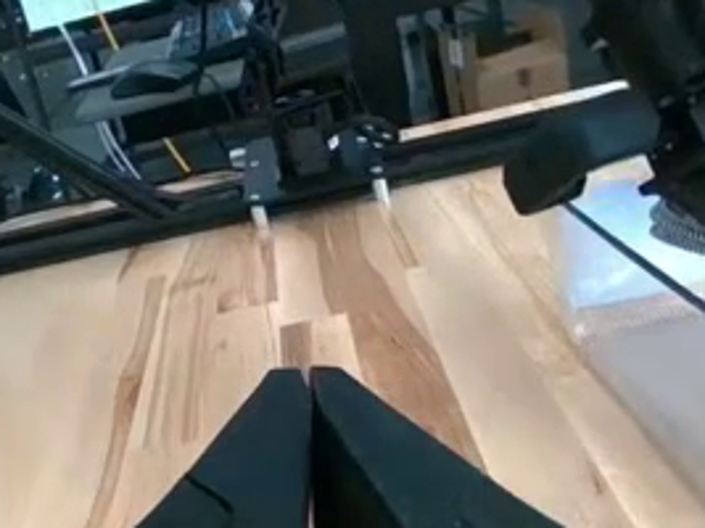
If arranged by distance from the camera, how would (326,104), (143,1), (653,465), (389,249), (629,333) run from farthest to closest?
1. (143,1)
2. (326,104)
3. (389,249)
4. (629,333)
5. (653,465)

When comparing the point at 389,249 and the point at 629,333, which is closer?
the point at 629,333

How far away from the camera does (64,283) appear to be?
2.241 feet

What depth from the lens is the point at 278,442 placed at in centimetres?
8.1

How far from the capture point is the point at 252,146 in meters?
0.812

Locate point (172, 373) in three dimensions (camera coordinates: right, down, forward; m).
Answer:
(-0.111, 0.067, 0.517)

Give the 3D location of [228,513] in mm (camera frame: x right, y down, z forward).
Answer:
(-10, 19, 66)

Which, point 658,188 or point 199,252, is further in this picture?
point 199,252

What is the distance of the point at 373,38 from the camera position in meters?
1.020

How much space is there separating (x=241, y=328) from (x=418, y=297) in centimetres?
11.5

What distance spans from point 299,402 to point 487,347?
1.315 feet

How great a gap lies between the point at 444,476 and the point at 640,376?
15.08 inches

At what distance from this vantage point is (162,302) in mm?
614

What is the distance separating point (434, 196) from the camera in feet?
2.319

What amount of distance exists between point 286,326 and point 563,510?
0.776ft

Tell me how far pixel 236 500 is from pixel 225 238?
64.9 centimetres

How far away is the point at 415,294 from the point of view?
1.825ft

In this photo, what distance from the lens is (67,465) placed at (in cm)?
44.2

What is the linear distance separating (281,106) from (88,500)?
410 mm

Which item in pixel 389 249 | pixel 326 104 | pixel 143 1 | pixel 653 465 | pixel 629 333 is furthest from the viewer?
pixel 143 1

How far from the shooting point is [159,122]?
1.065m

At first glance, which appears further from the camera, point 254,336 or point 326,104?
point 326,104

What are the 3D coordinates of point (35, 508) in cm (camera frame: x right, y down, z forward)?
(-15.9, 12.3, 41.2)
